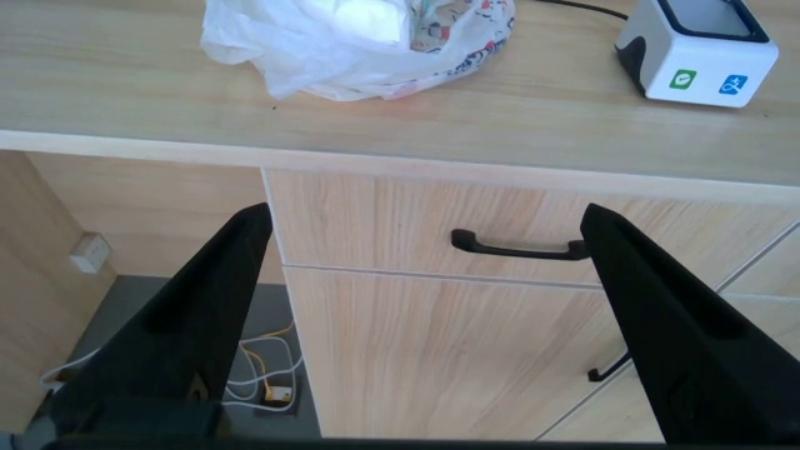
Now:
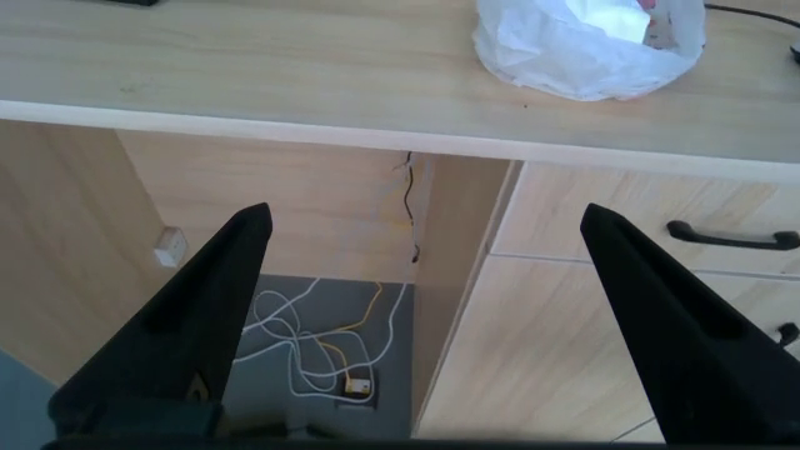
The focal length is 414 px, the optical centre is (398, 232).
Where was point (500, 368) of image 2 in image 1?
[368, 379]
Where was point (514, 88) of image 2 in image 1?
[275, 89]
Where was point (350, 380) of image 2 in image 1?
[270, 388]
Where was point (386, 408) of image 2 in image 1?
[305, 416]
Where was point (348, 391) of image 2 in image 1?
[268, 400]
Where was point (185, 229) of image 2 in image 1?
[105, 234]
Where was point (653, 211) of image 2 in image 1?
[428, 219]
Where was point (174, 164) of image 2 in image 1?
[77, 168]
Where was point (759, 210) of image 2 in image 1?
[539, 218]
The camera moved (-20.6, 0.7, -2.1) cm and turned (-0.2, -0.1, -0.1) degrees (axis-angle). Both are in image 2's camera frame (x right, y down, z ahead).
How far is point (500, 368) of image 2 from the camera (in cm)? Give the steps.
In image 1: (368, 379)
Lens distortion: small
Corrected for the turn = (368, 379) rotated by (0.2, 0.1, 0.1) degrees = (369, 377)
Disparity in x = 369 - 500 = -131 px
Pixels from centre = 369 - 398 = -29 px
Depth = (focal length * move right - pixels from centre * move ahead) / disparity = (414 * (-20.6) - (-29) * (-2.1)) / (-131) = (-8528.4 - 60.9) / (-131) = -8589.3 / (-131) = 65.6 cm
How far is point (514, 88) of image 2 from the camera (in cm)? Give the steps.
In image 1: (275, 89)
Lens distortion: small
Corrected for the turn = (275, 89) rotated by (0.2, 0.1, 0.1) degrees = (276, 87)
Disparity in x = 276 - 514 = -238 px
Pixels from centre = 276 - 398 = -122 px
Depth = (focal length * move right - pixels from centre * move ahead) / disparity = (414 * (-20.6) - (-122) * (-2.1)) / (-238) = (-8528.4 - 256.2) / (-238) = -8784.6 / (-238) = 36.9 cm
